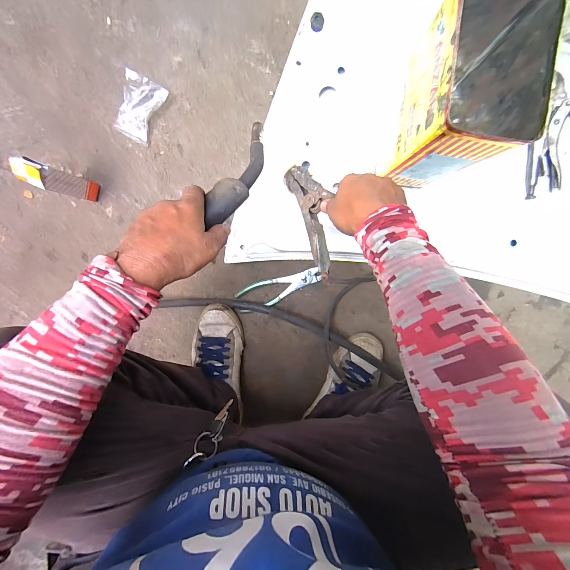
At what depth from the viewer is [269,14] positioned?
0.53 metres

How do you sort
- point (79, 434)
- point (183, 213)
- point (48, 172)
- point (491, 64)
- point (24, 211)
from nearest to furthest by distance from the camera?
point (79, 434), point (183, 213), point (491, 64), point (48, 172), point (24, 211)

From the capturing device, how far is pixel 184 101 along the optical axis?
0.56 meters

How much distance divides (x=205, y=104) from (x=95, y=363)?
0.55 meters

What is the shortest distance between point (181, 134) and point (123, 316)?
483 millimetres

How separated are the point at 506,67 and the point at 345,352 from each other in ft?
1.65

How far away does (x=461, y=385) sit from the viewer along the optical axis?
19.0 cm

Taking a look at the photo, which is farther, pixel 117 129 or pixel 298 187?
pixel 117 129

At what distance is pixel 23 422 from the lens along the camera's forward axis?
177mm

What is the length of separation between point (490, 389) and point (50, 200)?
79.2cm

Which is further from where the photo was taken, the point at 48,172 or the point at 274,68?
the point at 274,68

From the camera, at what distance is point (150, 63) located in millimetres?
554

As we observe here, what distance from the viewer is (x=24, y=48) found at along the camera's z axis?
21.97 inches

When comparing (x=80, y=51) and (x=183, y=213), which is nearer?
(x=183, y=213)

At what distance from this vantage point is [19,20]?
0.55 metres

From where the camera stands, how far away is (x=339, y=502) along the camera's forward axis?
262mm

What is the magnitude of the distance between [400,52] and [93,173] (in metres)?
0.62

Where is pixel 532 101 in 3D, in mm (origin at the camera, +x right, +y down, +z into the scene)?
(283, -210, 320)

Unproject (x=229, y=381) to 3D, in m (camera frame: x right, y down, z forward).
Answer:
(-0.110, 0.190, 0.551)

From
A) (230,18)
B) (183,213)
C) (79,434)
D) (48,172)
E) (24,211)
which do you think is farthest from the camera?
(24,211)

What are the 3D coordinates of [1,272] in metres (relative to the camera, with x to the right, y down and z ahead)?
(-0.641, -0.029, 0.634)

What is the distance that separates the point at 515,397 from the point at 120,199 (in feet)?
2.25

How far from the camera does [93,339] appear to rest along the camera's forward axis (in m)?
0.21
